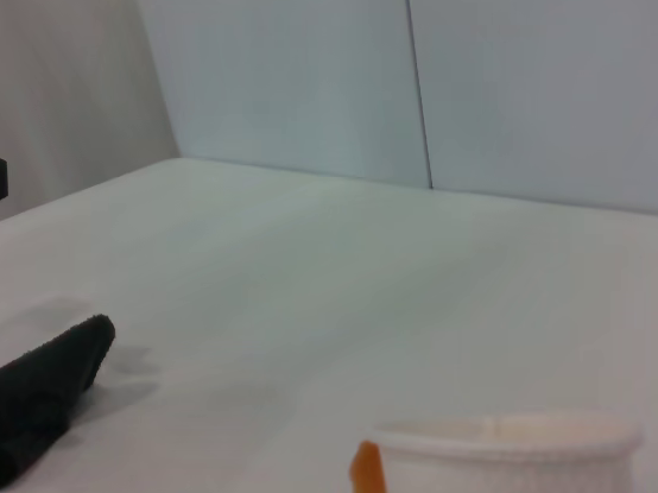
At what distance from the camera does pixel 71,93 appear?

1283 mm

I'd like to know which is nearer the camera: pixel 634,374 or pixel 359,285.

Pixel 634,374

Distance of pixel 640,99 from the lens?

446 mm

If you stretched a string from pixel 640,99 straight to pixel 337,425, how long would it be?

281 mm

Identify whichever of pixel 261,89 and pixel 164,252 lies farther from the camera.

Pixel 261,89

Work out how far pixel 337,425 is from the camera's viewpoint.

326 mm

